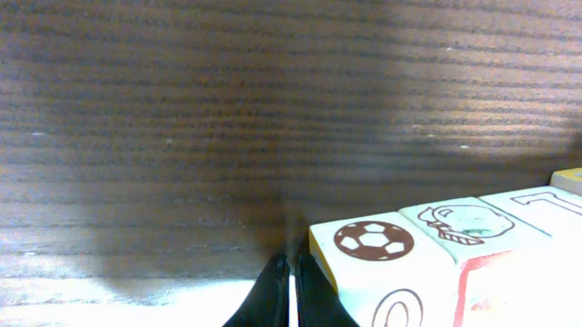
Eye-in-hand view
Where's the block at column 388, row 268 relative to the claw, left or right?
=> right
